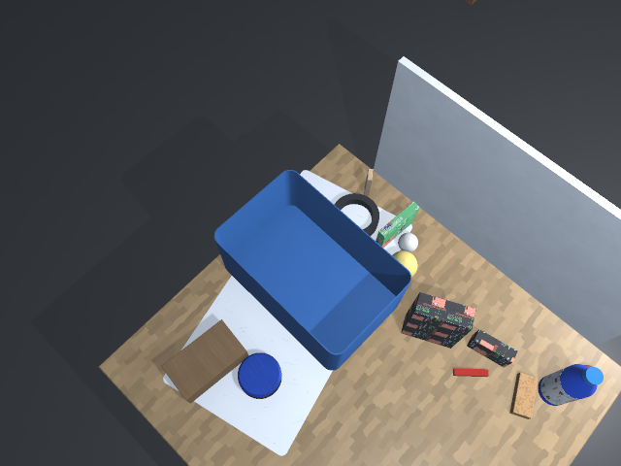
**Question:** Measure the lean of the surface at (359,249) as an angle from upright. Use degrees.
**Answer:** 0

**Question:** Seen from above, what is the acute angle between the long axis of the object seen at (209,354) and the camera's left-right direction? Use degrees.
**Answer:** 40

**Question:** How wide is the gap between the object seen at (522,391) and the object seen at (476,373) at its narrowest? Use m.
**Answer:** 0.055

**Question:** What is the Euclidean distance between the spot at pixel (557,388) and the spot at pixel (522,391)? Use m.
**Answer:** 0.077

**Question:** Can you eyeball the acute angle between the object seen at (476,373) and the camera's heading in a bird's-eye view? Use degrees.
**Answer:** 90

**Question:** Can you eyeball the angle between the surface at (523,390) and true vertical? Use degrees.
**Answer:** 89

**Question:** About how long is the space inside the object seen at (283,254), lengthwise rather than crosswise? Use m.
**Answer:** 0.329

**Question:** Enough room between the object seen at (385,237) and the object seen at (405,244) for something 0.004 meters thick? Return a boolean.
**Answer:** True

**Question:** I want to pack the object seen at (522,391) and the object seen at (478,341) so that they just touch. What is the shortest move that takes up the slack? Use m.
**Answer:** 0.028

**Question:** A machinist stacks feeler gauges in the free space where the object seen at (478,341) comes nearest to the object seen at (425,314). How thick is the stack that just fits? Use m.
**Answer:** 0.030

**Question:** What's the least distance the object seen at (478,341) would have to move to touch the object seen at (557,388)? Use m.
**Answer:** 0.072

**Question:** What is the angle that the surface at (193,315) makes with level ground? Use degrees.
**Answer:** 0

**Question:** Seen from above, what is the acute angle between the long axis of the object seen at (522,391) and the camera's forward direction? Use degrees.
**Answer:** 17

